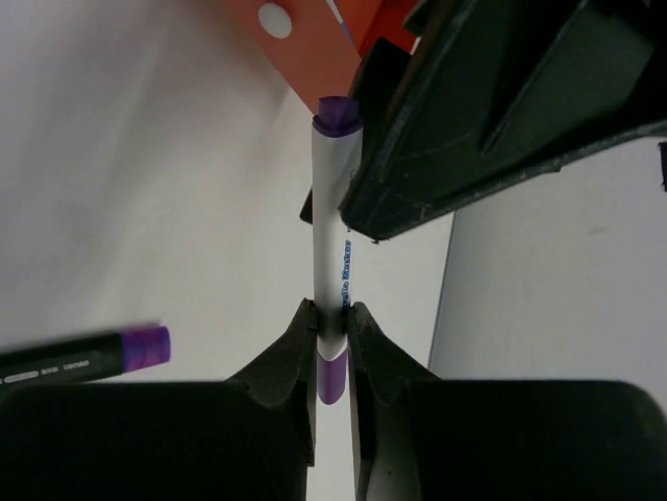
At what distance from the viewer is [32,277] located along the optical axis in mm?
230

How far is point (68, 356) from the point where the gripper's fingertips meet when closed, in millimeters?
179

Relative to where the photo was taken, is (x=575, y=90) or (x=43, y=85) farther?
(x=43, y=85)

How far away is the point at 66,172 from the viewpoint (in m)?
0.243

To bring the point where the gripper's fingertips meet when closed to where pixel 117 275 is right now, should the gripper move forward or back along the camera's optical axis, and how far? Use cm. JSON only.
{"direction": "forward", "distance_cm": 11.7}

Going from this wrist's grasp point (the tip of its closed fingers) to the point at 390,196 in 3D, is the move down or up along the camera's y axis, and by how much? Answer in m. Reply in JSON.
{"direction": "up", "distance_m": 0.035}

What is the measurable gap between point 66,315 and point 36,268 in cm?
3.2

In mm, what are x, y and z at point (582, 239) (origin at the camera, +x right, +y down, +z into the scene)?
(360, -24, 608)

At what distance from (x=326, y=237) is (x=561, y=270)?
593mm

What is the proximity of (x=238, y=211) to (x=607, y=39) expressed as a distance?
289 mm

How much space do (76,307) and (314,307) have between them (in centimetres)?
18.5

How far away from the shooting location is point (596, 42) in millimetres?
94

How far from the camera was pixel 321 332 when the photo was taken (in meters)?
0.142

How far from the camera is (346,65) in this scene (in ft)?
0.855

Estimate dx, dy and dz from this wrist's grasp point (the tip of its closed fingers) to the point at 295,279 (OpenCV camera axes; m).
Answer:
(-0.041, 0.001, 0.245)

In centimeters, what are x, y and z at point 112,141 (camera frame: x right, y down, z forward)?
(-14.9, -7.4, 26.4)

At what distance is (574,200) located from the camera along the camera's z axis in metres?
0.637

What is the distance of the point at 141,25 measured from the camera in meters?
0.279

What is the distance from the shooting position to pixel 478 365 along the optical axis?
0.623m

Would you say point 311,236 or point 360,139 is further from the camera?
point 311,236

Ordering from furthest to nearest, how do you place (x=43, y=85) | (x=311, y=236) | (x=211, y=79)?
1. (x=311, y=236)
2. (x=211, y=79)
3. (x=43, y=85)

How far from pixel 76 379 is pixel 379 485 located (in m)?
0.236

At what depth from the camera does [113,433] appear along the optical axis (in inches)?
1.24

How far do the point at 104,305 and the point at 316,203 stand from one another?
0.691 ft

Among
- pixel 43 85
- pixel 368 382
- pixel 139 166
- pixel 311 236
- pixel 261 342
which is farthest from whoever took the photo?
pixel 311 236

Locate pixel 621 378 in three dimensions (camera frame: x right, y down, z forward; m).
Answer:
(0.357, 0.156, 0.515)

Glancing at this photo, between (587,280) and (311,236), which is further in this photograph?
(587,280)
